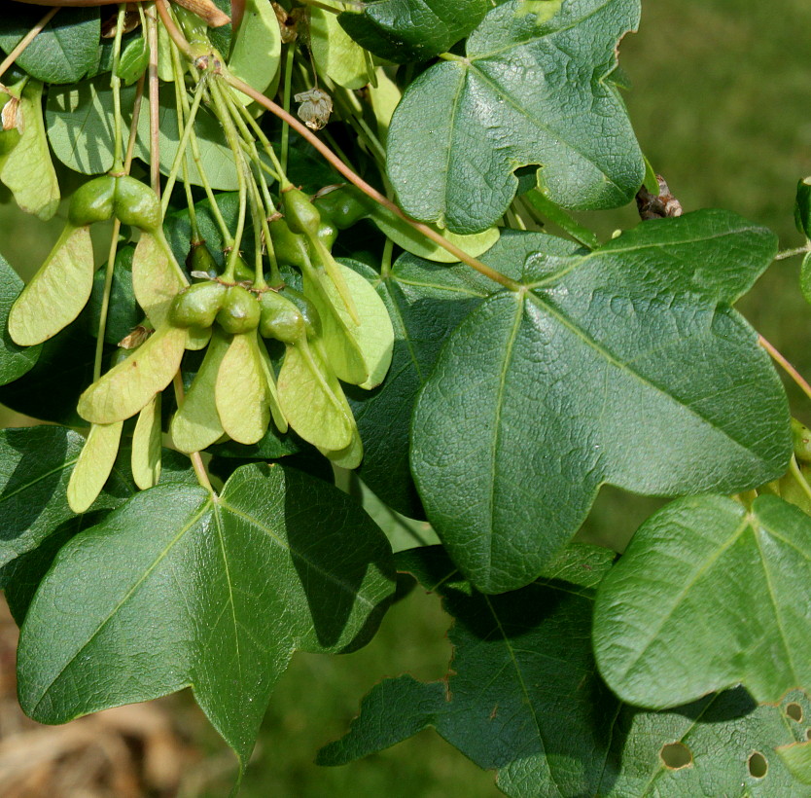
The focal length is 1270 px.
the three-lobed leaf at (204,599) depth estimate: 0.165 m
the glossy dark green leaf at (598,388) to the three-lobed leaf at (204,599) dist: 0.058 m
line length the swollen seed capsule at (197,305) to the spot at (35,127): 0.042 m
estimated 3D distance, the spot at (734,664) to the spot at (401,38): 0.087 m
